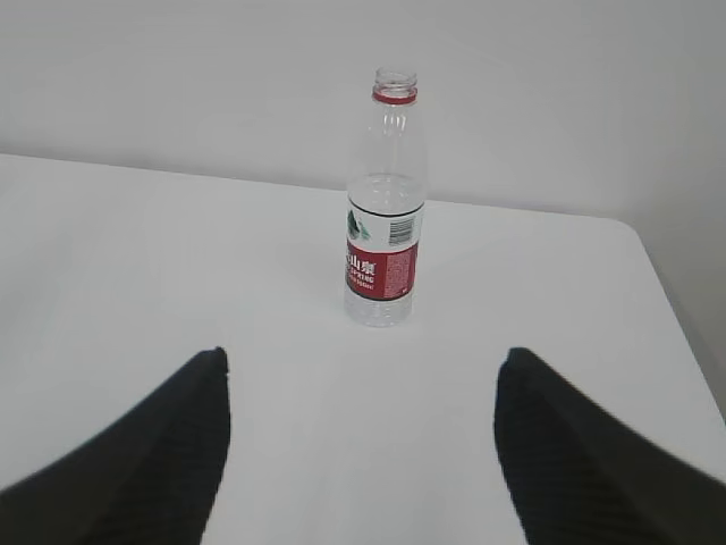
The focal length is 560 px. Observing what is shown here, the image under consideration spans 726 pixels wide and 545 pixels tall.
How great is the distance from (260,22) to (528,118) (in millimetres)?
310

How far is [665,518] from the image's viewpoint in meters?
0.065

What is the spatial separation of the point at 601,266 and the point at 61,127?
662 mm

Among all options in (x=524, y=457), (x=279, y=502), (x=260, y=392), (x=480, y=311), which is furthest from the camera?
(x=480, y=311)

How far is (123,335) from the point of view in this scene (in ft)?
1.563

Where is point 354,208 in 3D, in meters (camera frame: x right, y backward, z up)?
(-0.009, -0.435, 0.035)

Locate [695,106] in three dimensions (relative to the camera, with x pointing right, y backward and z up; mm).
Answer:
(349, -592, 154)

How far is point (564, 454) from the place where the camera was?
86 mm

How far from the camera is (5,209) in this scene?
0.611m

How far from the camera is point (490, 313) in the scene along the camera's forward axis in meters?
0.523

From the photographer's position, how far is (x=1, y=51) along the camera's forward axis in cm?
64.8

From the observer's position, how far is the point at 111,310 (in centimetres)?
49.9

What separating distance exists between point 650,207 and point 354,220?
1.373 feet

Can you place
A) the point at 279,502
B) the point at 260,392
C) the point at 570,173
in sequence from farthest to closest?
the point at 570,173 > the point at 260,392 > the point at 279,502

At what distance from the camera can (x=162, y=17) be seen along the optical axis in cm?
60.4

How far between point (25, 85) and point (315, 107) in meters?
0.352

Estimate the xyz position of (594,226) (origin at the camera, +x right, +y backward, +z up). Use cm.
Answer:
(26.7, -65.1, 3.0)

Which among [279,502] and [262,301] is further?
[262,301]

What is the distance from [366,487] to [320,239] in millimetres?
288

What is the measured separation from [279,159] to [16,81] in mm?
323

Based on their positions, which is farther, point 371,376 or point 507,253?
point 507,253

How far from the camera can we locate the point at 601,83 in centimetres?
59.1

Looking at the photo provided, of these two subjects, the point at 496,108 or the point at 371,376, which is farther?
the point at 496,108
